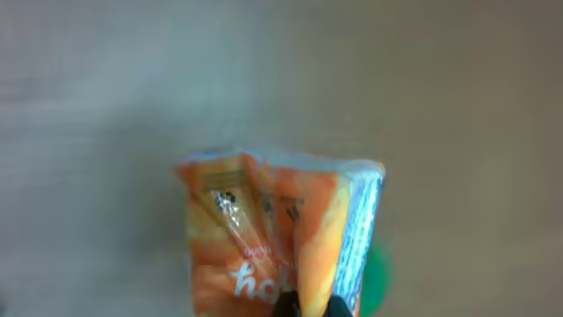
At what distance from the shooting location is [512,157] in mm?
434

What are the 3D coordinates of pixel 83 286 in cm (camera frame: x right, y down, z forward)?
(-14.6, 9.6, 29.5)

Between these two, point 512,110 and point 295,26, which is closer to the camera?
point 295,26

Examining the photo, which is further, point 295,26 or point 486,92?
point 486,92

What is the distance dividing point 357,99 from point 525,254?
0.293 metres

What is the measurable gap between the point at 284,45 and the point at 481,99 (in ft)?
0.786

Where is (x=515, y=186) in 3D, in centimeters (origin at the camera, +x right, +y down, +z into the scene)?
(28.1, 3.3, 43.4)

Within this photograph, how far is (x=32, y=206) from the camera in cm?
28.6

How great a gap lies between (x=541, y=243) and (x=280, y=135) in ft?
1.194

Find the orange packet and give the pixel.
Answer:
[261,257]

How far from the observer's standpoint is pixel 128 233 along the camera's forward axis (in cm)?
30.5

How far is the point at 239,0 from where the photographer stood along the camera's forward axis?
0.335 meters

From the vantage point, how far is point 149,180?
0.310 metres

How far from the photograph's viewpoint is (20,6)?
11.27 inches

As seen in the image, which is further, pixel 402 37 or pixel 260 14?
pixel 402 37

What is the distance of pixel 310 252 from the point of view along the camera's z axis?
85 millimetres

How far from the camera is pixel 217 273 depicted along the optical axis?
107 mm

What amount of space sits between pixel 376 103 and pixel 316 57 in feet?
0.249
